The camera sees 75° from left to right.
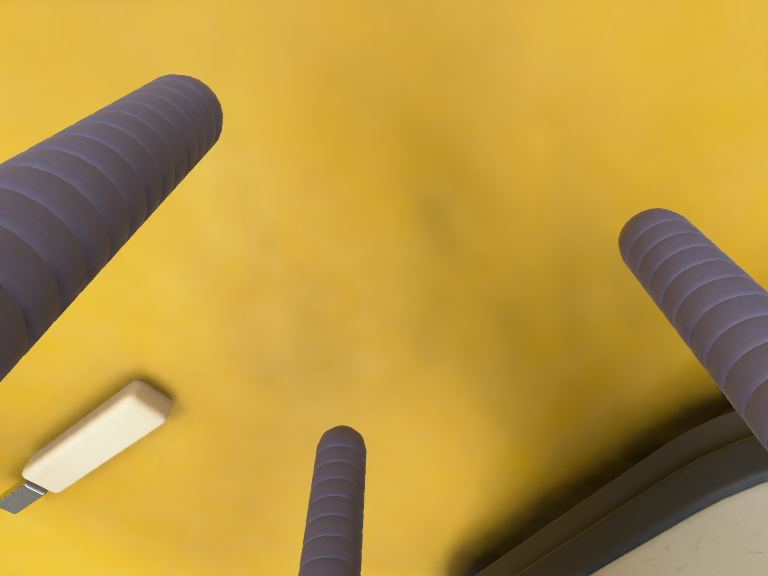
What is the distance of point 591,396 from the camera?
0.389m

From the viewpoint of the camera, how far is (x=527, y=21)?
241mm

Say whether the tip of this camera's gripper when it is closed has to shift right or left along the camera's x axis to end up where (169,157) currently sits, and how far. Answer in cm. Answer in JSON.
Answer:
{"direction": "left", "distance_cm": 3.9}

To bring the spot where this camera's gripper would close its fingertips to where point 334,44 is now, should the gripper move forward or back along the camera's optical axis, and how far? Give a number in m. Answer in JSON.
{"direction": "forward", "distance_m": 0.106}

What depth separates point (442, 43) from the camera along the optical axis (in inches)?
9.71

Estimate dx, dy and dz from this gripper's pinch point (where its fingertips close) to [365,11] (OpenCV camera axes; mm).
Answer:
(-12, -129, 98)

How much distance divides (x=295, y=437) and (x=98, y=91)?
285 mm

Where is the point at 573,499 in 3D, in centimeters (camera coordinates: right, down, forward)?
(17.7, 19.8, 46.8)

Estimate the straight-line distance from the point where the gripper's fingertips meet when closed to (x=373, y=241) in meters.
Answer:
0.172

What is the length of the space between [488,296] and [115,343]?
0.868 ft

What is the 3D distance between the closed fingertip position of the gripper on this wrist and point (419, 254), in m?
0.177

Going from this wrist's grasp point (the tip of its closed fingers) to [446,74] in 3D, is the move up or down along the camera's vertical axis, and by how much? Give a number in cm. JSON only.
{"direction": "up", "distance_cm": 10.6}

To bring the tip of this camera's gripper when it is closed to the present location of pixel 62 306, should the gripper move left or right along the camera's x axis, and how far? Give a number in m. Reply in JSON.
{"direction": "left", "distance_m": 0.040}

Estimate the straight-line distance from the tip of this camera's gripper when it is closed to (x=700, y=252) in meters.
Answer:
0.073

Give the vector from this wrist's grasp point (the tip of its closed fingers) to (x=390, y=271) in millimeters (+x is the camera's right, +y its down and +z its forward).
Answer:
(1, -8, 182)

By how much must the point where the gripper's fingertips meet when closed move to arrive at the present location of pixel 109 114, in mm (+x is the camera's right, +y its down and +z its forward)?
(-46, -25, -63)

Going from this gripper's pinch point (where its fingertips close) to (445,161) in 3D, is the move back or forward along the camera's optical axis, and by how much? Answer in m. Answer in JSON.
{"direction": "forward", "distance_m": 0.140}

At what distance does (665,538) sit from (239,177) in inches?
13.98

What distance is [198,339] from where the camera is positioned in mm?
355

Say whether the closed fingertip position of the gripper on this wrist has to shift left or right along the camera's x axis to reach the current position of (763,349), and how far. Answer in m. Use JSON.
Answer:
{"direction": "right", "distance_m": 0.058}
